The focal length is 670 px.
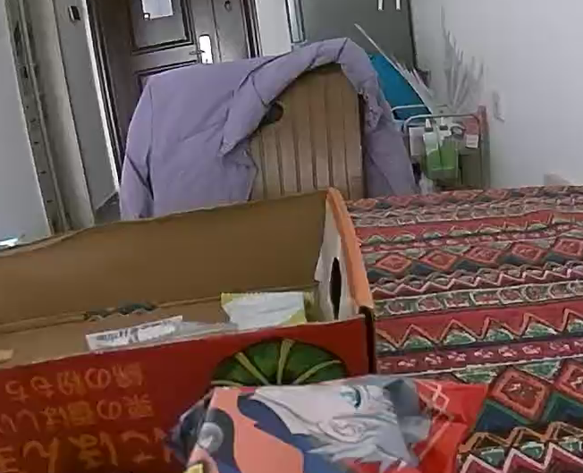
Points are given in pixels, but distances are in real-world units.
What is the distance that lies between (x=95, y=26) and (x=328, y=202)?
463.9 centimetres

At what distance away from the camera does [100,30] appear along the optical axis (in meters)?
4.58

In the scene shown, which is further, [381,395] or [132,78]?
[132,78]

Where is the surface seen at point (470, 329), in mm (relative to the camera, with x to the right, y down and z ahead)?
(105, 52, 379)

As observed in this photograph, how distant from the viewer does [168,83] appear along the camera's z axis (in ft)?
4.19

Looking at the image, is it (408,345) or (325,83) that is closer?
(408,345)

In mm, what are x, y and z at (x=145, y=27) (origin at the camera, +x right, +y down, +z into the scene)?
(-1031, -1558, 4598)

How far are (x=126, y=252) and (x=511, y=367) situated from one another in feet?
0.90

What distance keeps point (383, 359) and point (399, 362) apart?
0.01 m

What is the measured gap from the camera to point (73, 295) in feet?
1.55

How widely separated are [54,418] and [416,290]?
0.27 m

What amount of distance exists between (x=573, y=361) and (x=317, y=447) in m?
0.24

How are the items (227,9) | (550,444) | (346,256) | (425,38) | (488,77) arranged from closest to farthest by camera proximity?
1. (550,444)
2. (346,256)
3. (488,77)
4. (425,38)
5. (227,9)

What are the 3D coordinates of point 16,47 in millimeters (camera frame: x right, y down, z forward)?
(-1506, -1138, 3435)

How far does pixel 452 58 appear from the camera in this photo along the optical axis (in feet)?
7.74

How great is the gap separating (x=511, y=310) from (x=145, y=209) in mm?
983

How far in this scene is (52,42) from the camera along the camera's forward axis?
389.4 cm

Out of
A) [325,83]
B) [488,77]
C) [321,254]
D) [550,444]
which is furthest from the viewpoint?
[488,77]

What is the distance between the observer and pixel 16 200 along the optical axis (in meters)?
3.14

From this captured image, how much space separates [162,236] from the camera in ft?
1.52

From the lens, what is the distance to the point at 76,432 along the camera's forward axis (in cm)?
25.1

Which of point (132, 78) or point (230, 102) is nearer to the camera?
point (230, 102)

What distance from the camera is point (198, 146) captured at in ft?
4.08
